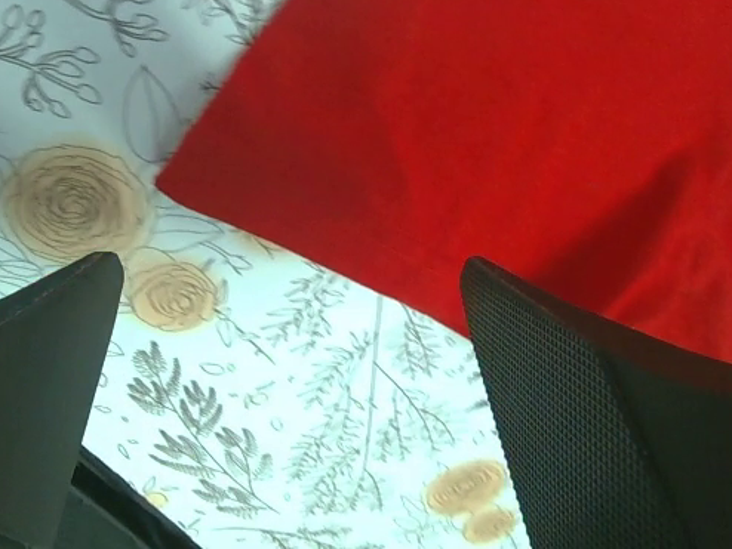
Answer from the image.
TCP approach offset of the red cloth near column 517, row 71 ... 4.5 centimeters
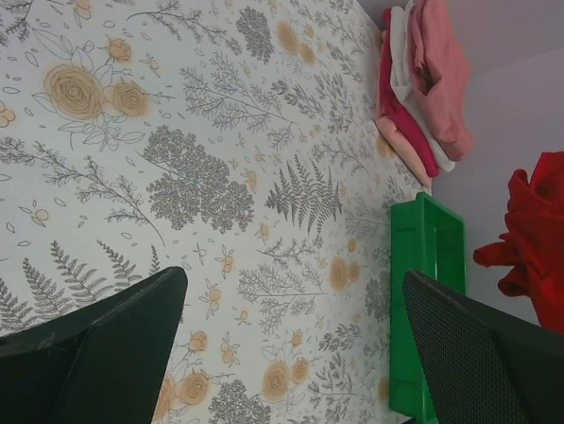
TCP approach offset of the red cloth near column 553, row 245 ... 16.5 centimeters
